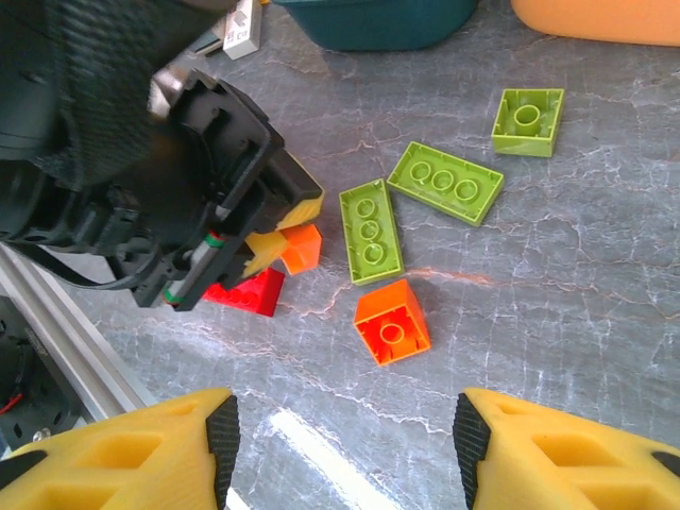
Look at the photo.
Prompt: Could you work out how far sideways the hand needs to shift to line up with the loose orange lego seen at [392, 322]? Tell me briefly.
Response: 2.6 cm to the right or so.

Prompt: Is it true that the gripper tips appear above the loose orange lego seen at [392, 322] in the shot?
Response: No.

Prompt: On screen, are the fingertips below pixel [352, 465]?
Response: No.

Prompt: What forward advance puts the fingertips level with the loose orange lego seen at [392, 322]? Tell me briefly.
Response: Roughly 11.6 cm.

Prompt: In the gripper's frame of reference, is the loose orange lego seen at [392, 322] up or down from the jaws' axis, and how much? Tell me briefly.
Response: Move 6.0 cm down.

